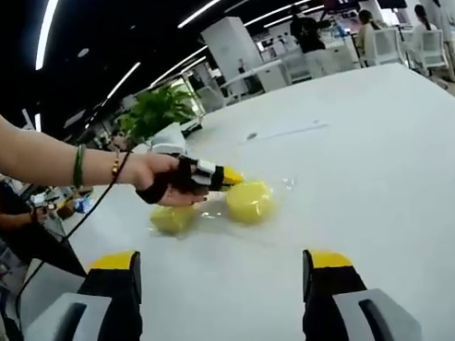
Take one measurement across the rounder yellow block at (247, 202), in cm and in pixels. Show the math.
True span ≈ 7.4 cm
Edges: (228, 207), (272, 197)
Span in pixels = √((272 - 228)² + (207 - 197)²) = 45 px
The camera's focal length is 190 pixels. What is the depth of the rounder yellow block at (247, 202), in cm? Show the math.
Depth = focal length × true span / span in pixels = 190 × 7.4 / 45 = 31.2 cm
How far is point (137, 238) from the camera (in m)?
0.435
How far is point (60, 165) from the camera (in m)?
0.229
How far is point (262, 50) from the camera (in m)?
4.846
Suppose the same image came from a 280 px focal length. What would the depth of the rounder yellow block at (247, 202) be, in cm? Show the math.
Depth = focal length × true span / span in pixels = 280 × 7.4 / 45 = 46.0 cm
